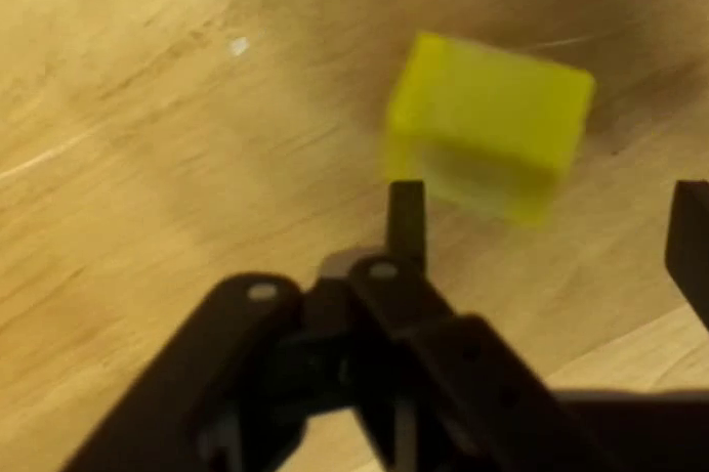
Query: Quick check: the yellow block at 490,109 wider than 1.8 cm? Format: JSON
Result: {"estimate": true}
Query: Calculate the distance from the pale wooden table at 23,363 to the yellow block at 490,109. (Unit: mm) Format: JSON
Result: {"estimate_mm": 177}
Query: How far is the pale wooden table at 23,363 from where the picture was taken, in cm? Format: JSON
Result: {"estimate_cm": 24.0}
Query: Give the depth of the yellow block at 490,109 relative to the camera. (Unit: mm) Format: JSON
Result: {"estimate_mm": 166}
